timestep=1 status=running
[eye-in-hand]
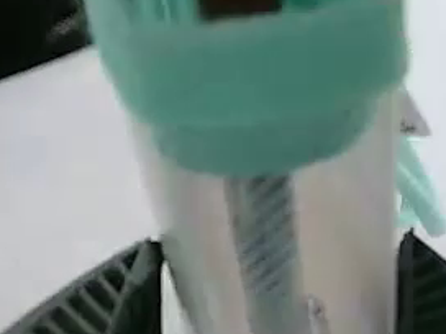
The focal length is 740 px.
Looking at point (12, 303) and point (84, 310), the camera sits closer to point (84, 310).
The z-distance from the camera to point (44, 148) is 419 millimetres.
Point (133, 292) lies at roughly 114 millimetres from the camera.
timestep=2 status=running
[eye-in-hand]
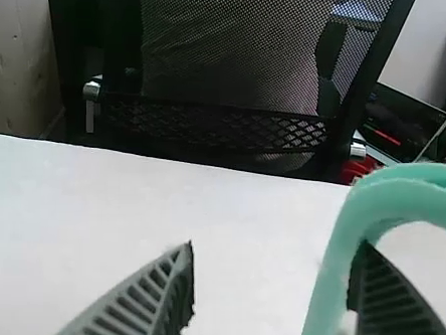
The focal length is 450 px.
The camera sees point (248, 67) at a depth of 684 millimetres.
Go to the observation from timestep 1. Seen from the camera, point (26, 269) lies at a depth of 348 millimetres.
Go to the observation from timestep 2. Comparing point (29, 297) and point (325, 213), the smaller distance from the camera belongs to point (29, 297).
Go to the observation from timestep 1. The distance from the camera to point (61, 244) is 357 millimetres.
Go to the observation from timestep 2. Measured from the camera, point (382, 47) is 626 millimetres away.
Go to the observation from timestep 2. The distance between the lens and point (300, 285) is 350 millimetres.
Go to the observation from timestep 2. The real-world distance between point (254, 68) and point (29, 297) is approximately 483 millimetres.
